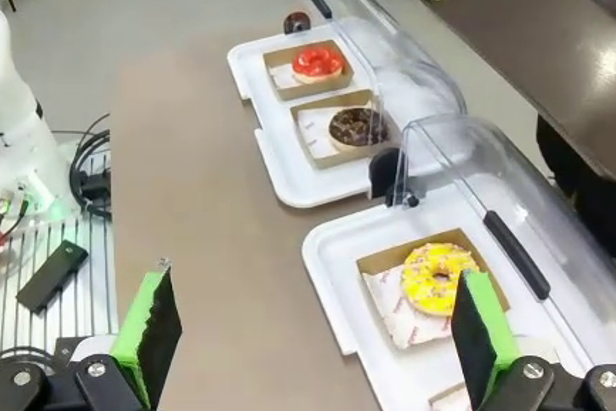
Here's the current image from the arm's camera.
Query: would the cardboard box at column 323, row 154 be more than 200 millimetres across
Reply YES or NO.
Result: NO
